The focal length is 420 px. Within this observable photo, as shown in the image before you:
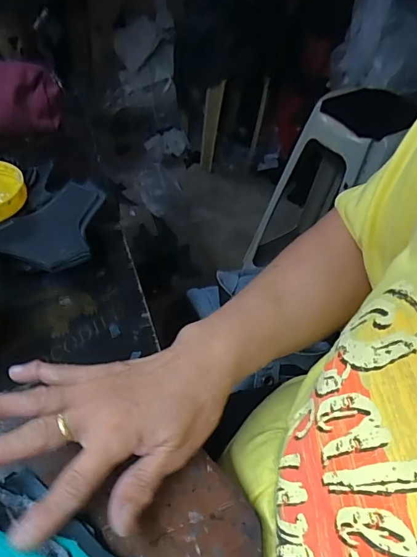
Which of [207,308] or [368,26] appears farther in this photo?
[368,26]

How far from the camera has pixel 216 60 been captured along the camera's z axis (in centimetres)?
171.2

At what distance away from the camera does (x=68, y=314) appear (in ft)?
1.26

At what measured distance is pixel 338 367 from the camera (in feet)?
0.74

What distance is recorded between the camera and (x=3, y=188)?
0.46 meters

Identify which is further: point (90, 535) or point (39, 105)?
point (39, 105)

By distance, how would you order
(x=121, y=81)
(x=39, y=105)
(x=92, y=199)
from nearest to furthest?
(x=92, y=199)
(x=39, y=105)
(x=121, y=81)

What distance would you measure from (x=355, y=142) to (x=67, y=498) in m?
1.07

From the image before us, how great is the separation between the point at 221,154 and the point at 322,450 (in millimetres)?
1863

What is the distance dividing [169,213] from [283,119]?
606 mm

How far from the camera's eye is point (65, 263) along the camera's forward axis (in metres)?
0.38

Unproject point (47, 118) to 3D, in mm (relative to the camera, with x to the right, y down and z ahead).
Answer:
(-219, -204, 604)

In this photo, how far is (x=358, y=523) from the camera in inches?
7.13

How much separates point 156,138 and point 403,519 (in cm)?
198.8

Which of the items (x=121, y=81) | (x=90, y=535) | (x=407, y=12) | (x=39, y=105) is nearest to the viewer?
(x=90, y=535)

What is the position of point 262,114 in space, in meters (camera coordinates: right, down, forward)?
(0.194, -0.605, 1.855)

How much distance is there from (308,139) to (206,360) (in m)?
1.03

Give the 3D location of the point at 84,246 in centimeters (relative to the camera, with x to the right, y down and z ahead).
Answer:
(-11.7, -2.6, 39.8)

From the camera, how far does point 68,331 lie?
372 mm

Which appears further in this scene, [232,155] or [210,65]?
[232,155]

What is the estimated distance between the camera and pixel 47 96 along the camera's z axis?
0.60 meters

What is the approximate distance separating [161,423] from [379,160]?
40.19 inches

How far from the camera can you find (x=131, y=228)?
1.65 m
